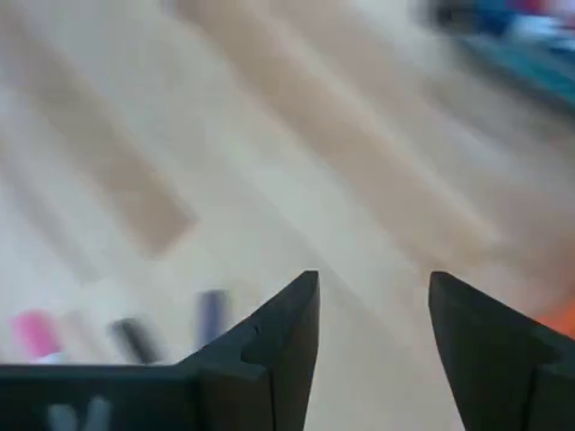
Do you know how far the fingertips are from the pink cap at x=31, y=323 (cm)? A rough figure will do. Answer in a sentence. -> Distance from the claw tips to the pink cap at x=31, y=323 is estimated at 31 cm.
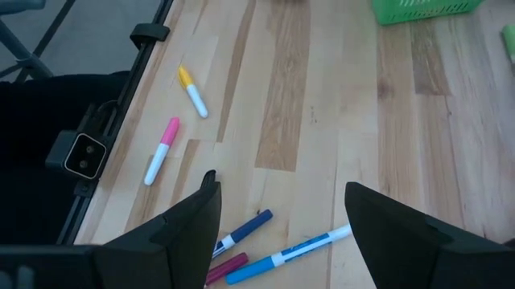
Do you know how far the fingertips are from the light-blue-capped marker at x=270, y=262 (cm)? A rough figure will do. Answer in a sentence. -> Distance from the claw tips to the light-blue-capped marker at x=270, y=262 is estimated at 16 cm.
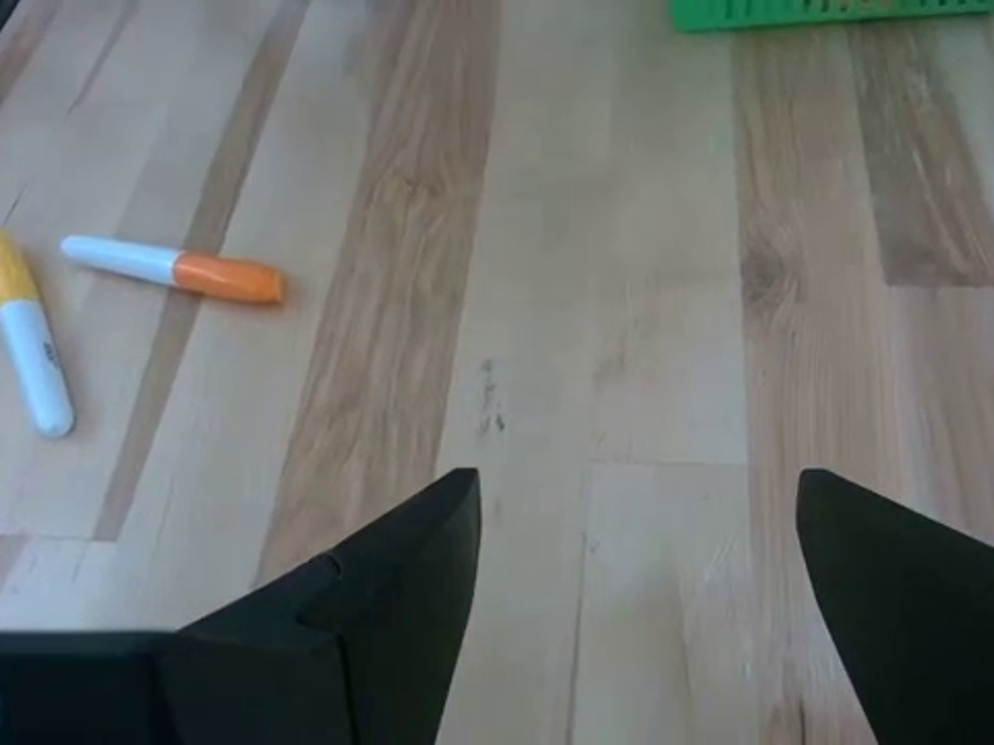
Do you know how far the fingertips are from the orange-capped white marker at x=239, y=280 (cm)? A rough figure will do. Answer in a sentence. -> Distance from the claw tips to the orange-capped white marker at x=239, y=280 is estimated at 16 cm.
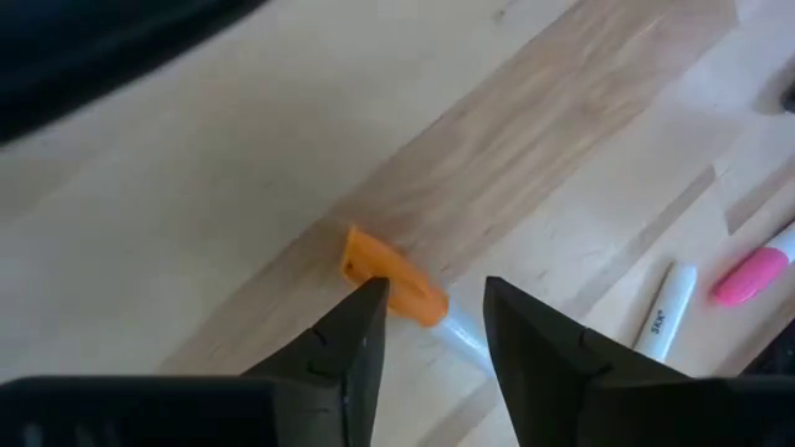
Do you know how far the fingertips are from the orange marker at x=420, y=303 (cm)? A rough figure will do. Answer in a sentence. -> Distance from the claw tips to the orange marker at x=420, y=303 is estimated at 1 cm.
